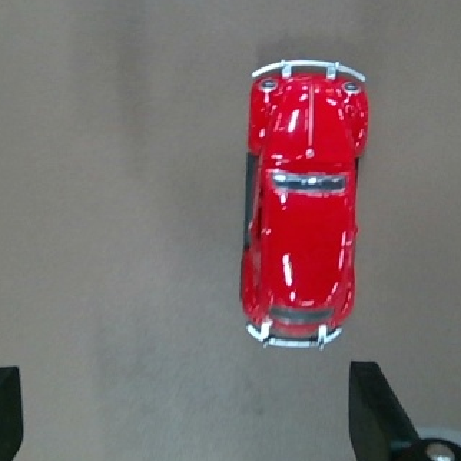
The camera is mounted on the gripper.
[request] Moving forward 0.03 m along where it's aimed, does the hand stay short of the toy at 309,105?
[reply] yes
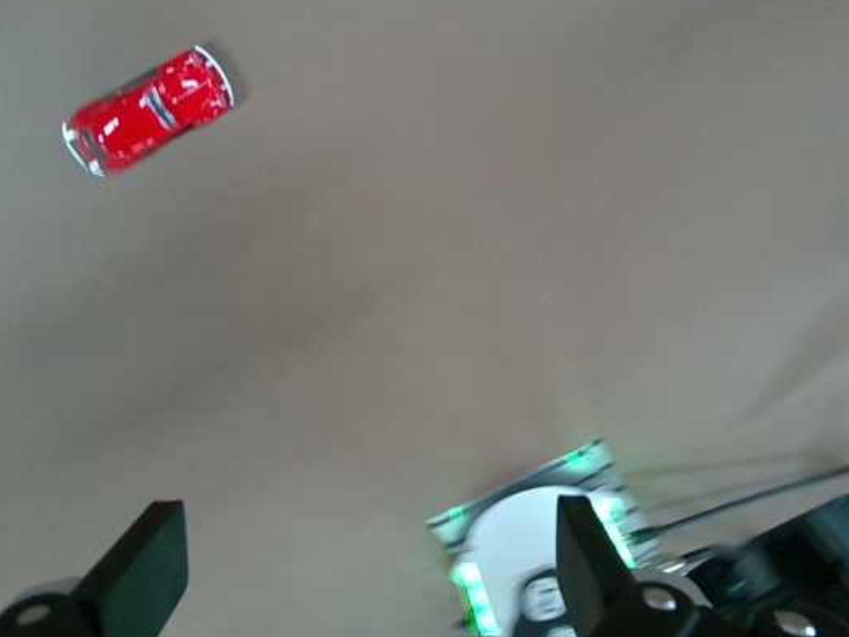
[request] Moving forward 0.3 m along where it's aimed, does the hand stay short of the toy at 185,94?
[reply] no
